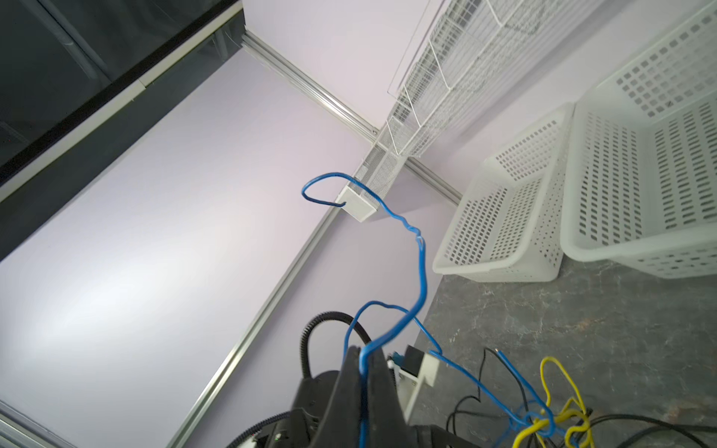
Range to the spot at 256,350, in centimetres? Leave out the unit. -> 64.2
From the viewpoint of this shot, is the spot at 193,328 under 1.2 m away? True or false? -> True.
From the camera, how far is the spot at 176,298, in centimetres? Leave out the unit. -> 62.9
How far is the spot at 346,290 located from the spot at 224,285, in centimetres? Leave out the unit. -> 32.8
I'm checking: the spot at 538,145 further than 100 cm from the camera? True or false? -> False.
